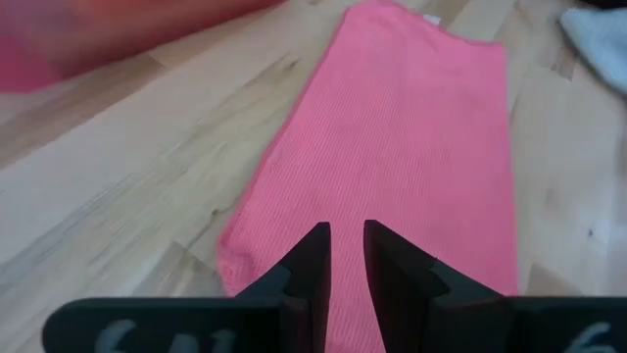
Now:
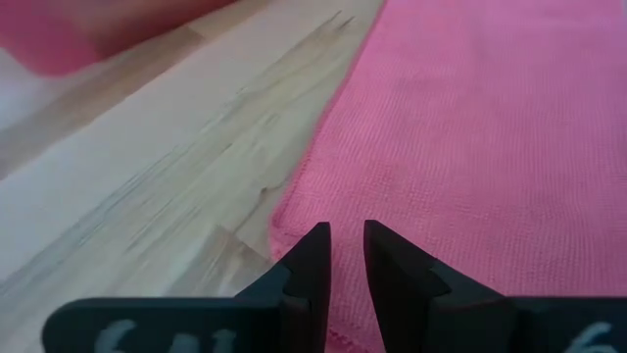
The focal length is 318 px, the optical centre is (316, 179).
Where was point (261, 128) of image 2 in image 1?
[213, 158]
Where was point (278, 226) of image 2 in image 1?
[226, 243]
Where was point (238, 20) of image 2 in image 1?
[197, 52]
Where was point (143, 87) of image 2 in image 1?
[105, 111]
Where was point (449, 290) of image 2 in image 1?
on the gripper
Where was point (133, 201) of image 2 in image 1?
[96, 219]
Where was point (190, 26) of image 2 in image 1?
[150, 55]
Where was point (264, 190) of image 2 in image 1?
[214, 212]
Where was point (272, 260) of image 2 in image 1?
[220, 273]
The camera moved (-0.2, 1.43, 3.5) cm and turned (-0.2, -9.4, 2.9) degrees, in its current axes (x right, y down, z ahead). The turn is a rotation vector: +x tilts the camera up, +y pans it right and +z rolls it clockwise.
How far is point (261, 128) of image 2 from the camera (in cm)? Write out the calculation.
Match in image 1: (213, 158)
Lens distortion: small
Without the rotation = (213, 158) rotated by (0.2, 9.4, -2.9) degrees = (267, 161)
Parallax in y = 161 − 128 = 33 px
Pixels from centre = 161 − 179 = -18 px
Depth = (focal length × move down − pixels from centre × move ahead) ÷ parallax = (318 × 1.43 − (-18) × 3.5) ÷ 33 = (454.74 − (-63)) ÷ 33 = 517.74 ÷ 33 = 15.7 cm
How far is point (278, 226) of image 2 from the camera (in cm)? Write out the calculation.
Match in image 1: (226, 243)
Lens distortion: small
Without the rotation = (226, 243) rotated by (0.2, 9.4, -2.9) degrees = (284, 243)
Parallax in y = 243 − 226 = 17 px
Pixels from centre = 243 − 179 = 64 px
Depth = (focal length × move down − pixels from centre × move ahead) ÷ parallax = (318 × 1.43 − 64 × 3.5) ÷ 17 = (454.74 − 224) ÷ 17 = 230.74 ÷ 17 = 13.6 cm
